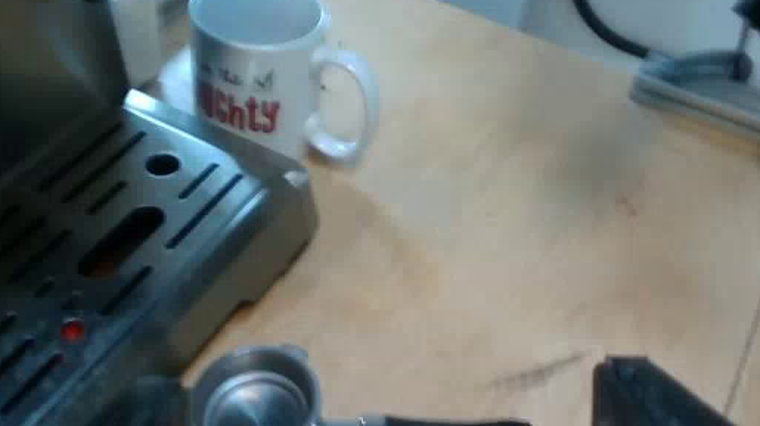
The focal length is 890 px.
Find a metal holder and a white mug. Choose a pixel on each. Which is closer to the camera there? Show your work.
Metal holder: pixel (253, 414), depth ≈ 42.2 cm
White mug: pixel (264, 61), depth ≈ 51.0 cm
Comparison: 42.2 < 51.0
Closer: metal holder
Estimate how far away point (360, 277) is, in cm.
51.6
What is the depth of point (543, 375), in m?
0.480
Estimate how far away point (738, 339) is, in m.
0.513
